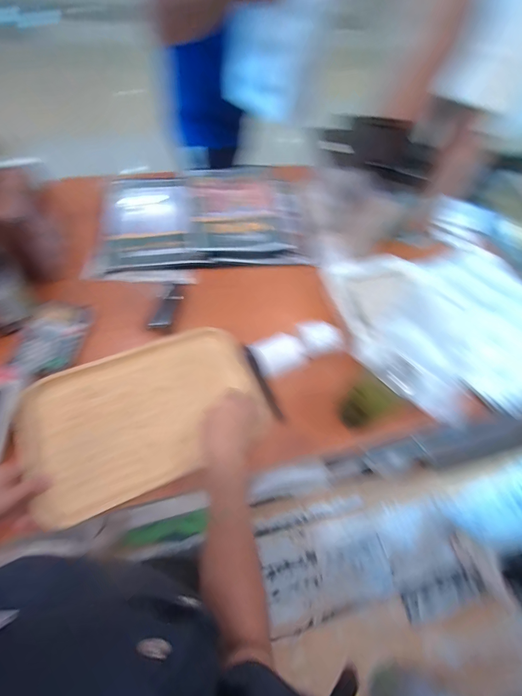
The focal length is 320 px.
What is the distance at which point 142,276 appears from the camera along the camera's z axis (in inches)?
26.14

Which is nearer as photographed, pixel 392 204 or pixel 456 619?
pixel 392 204

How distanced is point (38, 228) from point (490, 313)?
0.94m

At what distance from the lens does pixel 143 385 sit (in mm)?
540

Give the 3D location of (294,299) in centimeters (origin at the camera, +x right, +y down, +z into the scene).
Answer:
(6.8, -9.9, 65.0)

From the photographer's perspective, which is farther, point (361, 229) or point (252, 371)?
point (361, 229)

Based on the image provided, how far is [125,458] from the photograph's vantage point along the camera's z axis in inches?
19.01

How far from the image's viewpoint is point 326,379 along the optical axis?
1.803ft

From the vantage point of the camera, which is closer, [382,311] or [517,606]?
[382,311]

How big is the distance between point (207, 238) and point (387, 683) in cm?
142.9

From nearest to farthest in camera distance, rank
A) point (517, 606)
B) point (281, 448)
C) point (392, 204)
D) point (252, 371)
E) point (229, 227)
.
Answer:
point (281, 448) < point (252, 371) < point (392, 204) < point (229, 227) < point (517, 606)

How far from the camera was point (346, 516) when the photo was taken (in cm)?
125.4

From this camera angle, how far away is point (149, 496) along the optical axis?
45.8 cm

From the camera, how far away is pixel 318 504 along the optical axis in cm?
125.6

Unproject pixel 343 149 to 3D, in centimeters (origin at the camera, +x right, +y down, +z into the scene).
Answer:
(17.0, -40.6, 65.3)

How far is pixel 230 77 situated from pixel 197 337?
37.92 inches

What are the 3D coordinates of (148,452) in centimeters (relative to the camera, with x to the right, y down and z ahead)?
(-17.3, 16.1, 49.0)

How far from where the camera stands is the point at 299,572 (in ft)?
3.79

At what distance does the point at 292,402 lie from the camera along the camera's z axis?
1.794 ft

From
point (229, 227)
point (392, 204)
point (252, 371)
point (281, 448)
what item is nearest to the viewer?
point (281, 448)

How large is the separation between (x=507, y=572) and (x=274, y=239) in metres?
1.48

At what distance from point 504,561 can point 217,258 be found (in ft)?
5.08

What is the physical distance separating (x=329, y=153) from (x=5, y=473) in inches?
31.50
